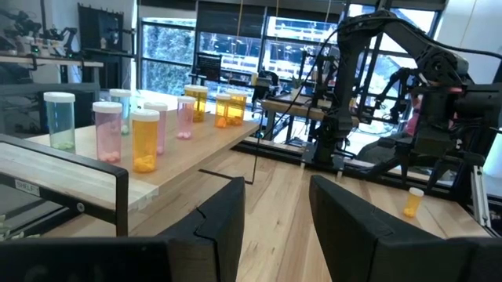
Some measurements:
How far across, left or right, is the pink bottle at (107, 110) from the jaws?
Answer:
15.8 cm to the left.
Move the jaws to point at the white cap at (56, 97): how far each way?
Answer:
21.7 cm to the left / 1.1 cm up.
How far forward until the jaws are level with the white cap at (56, 97)?
Answer:
16.7 cm.
What's the distance to the pink bottle at (107, 110) from the camera position?
Answer:
25.3 cm.
